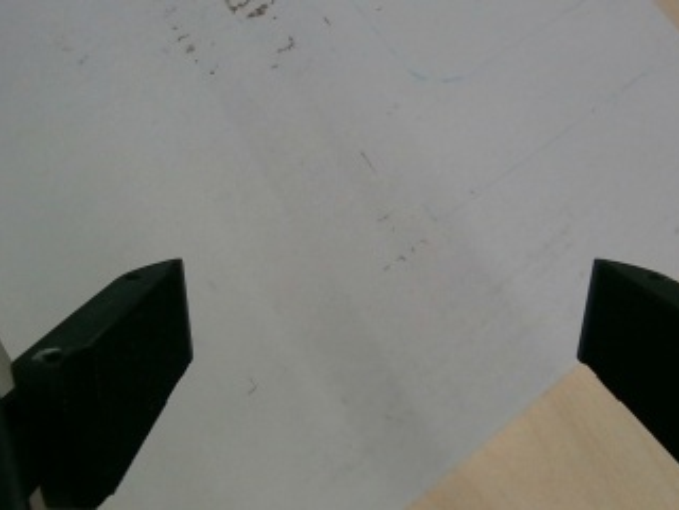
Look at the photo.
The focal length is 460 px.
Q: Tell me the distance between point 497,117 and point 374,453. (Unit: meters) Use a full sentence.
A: As the crow flies, point 497,117 to point 374,453 is 0.231 m.
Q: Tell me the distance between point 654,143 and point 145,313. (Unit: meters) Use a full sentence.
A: As the crow flies, point 654,143 to point 145,313 is 0.364 m.
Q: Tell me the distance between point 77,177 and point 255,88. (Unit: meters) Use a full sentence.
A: As the crow flies, point 77,177 to point 255,88 is 0.124 m.
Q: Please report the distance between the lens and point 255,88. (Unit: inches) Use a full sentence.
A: The depth of point 255,88 is 12.0 in.
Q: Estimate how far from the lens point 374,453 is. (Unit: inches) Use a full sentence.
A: Point 374,453 lies at roughly 10.3 in from the camera.
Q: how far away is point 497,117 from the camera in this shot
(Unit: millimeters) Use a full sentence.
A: From the lens, point 497,117 is about 315 mm away.
